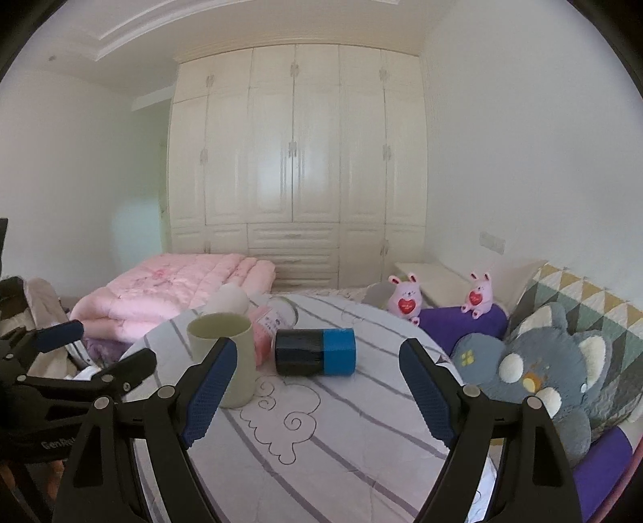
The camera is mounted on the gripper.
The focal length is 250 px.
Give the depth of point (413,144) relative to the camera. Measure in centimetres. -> It's about 195.0 cm away.
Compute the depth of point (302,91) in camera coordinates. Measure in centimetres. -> About 181.0 cm from the camera.
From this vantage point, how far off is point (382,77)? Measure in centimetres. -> Roughly 177.9 cm.
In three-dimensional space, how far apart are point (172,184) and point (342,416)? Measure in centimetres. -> Estimated: 239.7 cm.
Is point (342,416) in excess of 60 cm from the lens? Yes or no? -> No
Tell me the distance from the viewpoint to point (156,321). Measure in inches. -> It's about 33.4 in away.
